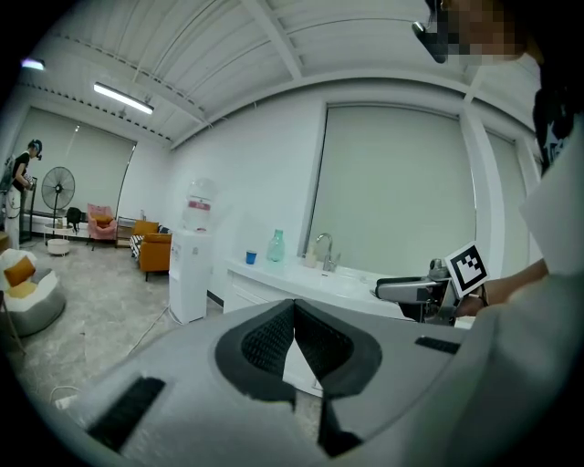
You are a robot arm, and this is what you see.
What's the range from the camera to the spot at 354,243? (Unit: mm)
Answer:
Somewhere near 1072mm.
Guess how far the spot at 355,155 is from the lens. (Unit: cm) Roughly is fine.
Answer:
The camera is 113cm from the spot at 355,155.
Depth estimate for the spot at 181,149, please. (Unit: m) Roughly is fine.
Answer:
I'd estimate 2.62m.
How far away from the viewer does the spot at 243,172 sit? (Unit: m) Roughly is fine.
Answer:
I'd say 1.47m.
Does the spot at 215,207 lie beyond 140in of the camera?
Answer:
Nope
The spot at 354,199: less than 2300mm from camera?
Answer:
Yep
